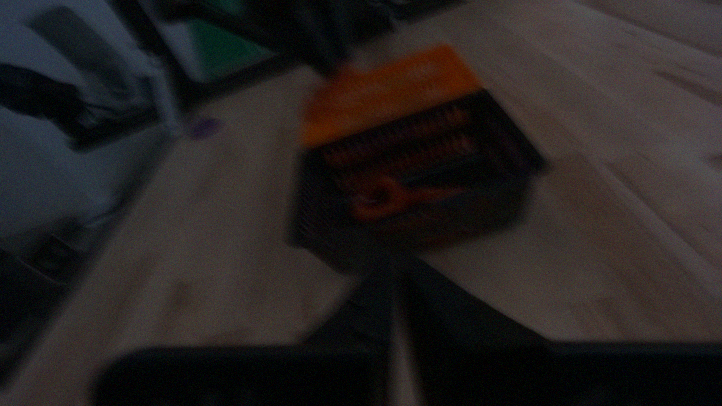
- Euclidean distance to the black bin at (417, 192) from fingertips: 17.4 centimeters
